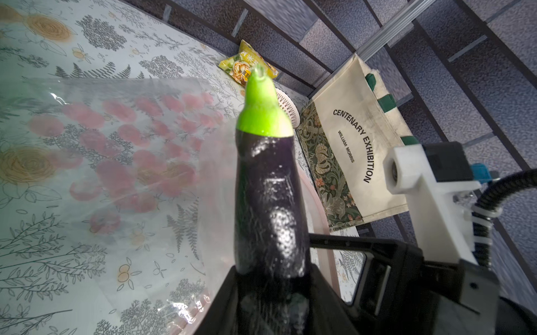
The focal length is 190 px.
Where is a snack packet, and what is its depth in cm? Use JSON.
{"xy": [237, 65], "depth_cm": 45.1}
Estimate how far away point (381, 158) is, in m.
0.40
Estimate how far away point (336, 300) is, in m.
0.07
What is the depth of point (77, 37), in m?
0.27
